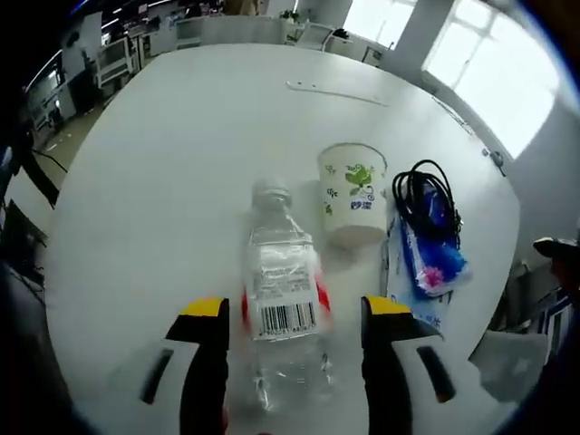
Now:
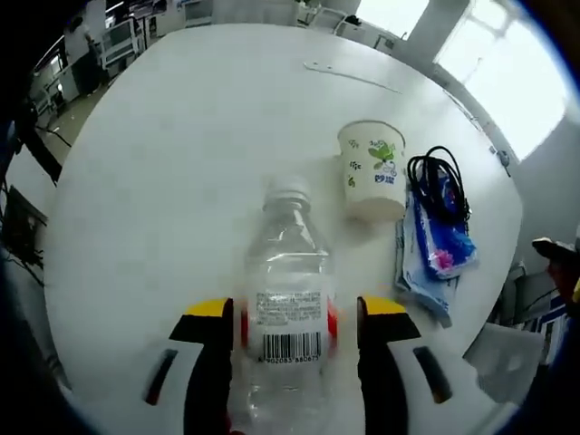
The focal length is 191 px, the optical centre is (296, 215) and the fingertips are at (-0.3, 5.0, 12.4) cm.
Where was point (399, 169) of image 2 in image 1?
[378, 192]
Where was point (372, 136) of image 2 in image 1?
[349, 160]
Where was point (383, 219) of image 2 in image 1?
[365, 244]
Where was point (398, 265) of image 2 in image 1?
[383, 289]
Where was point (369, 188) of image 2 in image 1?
[345, 216]
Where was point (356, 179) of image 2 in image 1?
[333, 207]
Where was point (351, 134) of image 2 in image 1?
[328, 159]
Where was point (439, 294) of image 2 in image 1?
[429, 312]
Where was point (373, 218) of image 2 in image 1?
[354, 244]
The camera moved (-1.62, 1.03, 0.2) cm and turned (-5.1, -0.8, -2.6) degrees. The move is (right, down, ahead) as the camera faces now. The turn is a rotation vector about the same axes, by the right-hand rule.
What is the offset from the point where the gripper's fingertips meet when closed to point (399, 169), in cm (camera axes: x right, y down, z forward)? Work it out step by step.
Same point in image 1: (378, 192)
Lens distortion: too large to triangulate
Depth ≈ 14.0 cm
Right of the camera ≈ 8.6 cm
Down from the camera ≈ -3.9 cm
Offset = (right, down, depth) - fingertips = (8.6, -3.9, 14.0) - (-0.3, 5.0, 12.4) = (8.9, -8.9, 1.6) cm
Between the fingers? no
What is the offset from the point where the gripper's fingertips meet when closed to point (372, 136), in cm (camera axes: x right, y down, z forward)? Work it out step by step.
Same point in image 1: (349, 160)
Lens distortion: too large to triangulate
Depth ≈ 14.8 cm
Right of the camera ≈ 6.7 cm
Down from the camera ≈ -7.0 cm
Offset = (right, down, depth) - fingertips = (6.7, -7.0, 14.8) - (-0.3, 5.0, 12.4) = (7.0, -12.0, 2.4) cm
Between the fingers? no
